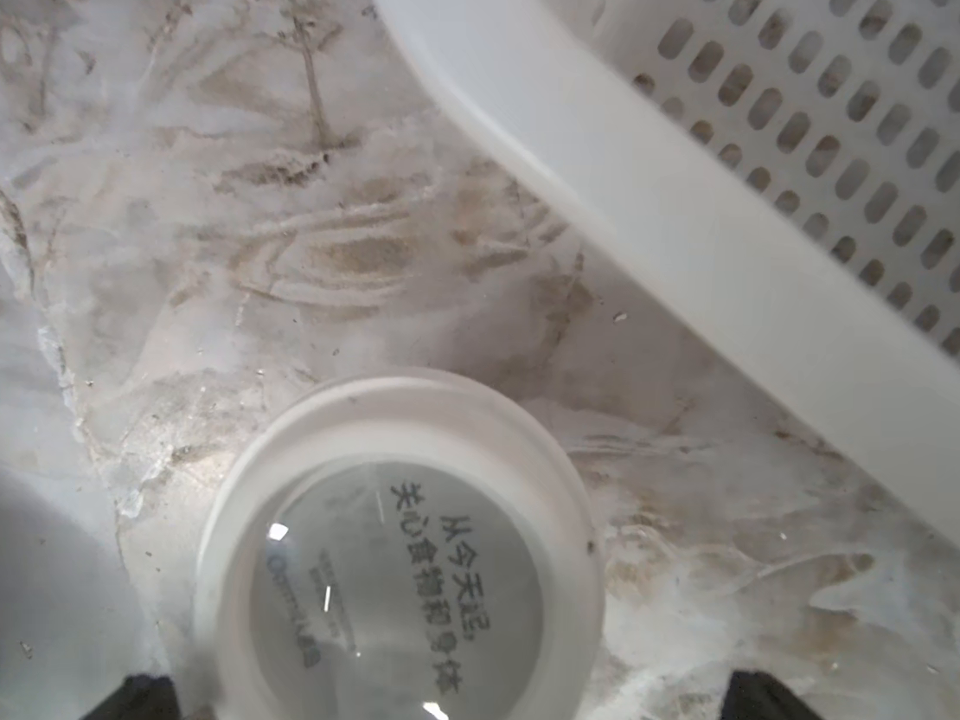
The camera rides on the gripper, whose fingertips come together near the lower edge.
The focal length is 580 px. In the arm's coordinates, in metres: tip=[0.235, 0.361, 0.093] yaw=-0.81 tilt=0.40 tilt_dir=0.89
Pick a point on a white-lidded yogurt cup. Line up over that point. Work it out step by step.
White-lidded yogurt cup: pixel (399, 601)
Spot straight below the gripper: (460, 685)
Offset right in the image: about -0.011 m
Offset up in the image: about 0.012 m
Image right, in the arm's axes = (cos(yaw), sin(yaw)) = (cos(-0.81), sin(-0.81)) = (0.689, -0.724)
Image up, in the arm's axes = (-sin(yaw), cos(yaw)) = (0.724, 0.689)
Move = offset right * image right + offset up * image up = -0.011 * (0.689, -0.724) + 0.012 * (0.724, 0.689) = (0.001, 0.016) m
New position = tip + move = (0.235, 0.361) + (0.001, 0.016) = (0.236, 0.377) m
Distance to move = sqrt(0.001^2 + 0.016^2) = 0.016 m
Lined up already (within 0.02 m)? 0.016 < 0.02, so yes
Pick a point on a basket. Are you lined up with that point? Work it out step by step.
Basket: pixel (716, 261)
Spot straight below the gripper: (460, 685)
Offset right in the image: about 0.027 m
Offset up in the image: about 0.064 m
Image right, in the arm's axes = (cos(yaw), sin(yaw)) = (cos(-0.81), sin(-0.81)) = (0.689, -0.724)
Image up, in the arm's axes = (-sin(yaw), cos(yaw)) = (0.724, 0.689)
Move = offset right * image right + offset up * image up = 0.027 * (0.689, -0.724) + 0.064 * (0.724, 0.689) = (0.065, 0.025) m
New position = tip + move = (0.235, 0.361) + (0.065, 0.025) = (0.300, 0.386) m
Distance to move = sqrt(0.065^2 + 0.025^2) = 0.070 m
Lined up (within 0.02 m)? 0.070 >= 0.02, so no
